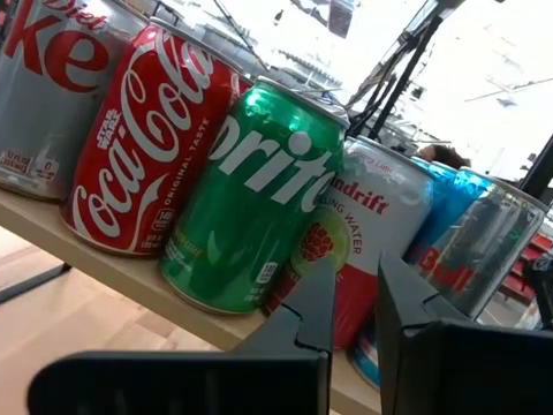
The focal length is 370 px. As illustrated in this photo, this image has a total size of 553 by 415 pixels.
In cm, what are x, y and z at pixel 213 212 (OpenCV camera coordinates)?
(-3.2, 0.3, 19.3)

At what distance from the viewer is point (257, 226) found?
7.51 inches

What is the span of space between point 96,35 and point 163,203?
95mm

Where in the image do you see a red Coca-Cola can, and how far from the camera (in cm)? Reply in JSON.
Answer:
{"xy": [149, 137], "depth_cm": 19.3}

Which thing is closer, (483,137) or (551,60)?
(551,60)

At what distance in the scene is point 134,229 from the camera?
0.684 ft

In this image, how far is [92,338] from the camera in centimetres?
35.8

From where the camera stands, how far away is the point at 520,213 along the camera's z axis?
7.42 inches

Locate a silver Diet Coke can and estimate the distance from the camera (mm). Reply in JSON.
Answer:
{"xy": [39, 80], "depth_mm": 204}

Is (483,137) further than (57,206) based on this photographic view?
Yes

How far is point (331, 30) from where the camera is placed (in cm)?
484.1

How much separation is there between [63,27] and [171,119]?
0.242 feet

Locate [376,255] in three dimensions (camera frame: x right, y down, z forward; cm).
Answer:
(5.6, 2.7, 20.5)

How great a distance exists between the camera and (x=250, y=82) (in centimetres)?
21.7

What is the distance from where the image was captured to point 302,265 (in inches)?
8.52

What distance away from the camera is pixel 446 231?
0.20 m

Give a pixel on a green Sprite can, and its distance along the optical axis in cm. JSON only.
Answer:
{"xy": [258, 197], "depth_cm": 18.7}

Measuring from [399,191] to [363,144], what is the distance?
0.04 meters

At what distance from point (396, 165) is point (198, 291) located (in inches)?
4.96

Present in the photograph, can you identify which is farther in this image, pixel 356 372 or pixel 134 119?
pixel 356 372
